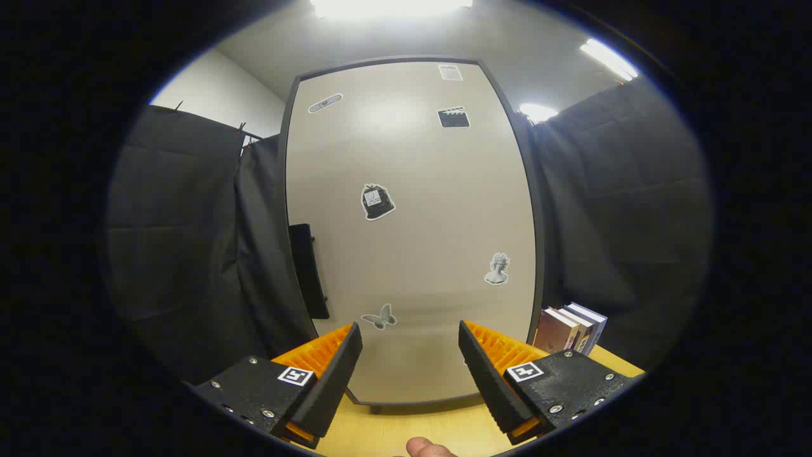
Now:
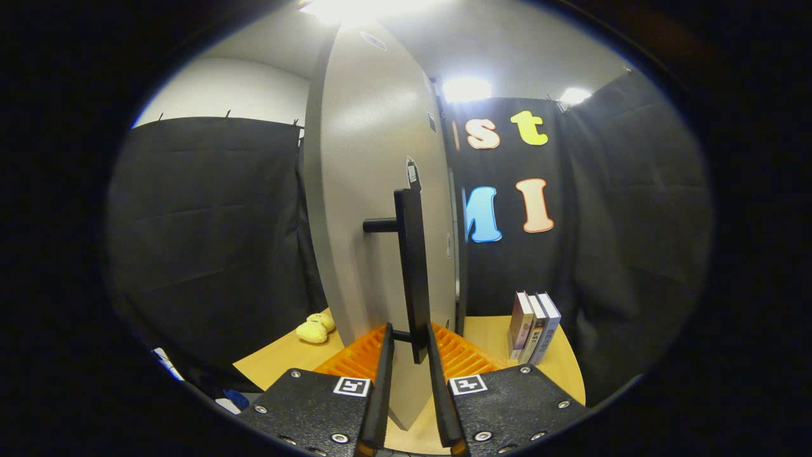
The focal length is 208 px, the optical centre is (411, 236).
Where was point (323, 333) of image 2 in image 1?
hidden
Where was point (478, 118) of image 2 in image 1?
hidden
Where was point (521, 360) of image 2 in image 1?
hidden
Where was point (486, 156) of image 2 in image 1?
hidden
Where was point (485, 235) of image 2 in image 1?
hidden
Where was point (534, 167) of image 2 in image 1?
hidden
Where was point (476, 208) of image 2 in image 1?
hidden
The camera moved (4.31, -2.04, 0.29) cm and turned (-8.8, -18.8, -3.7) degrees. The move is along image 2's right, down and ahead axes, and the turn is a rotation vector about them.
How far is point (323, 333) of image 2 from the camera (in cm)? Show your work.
In image 1: hidden, so can't triangulate
Depth ≈ 68.1 cm
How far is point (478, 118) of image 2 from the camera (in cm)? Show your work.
In image 1: hidden, so can't triangulate
Depth ≈ 94.5 cm
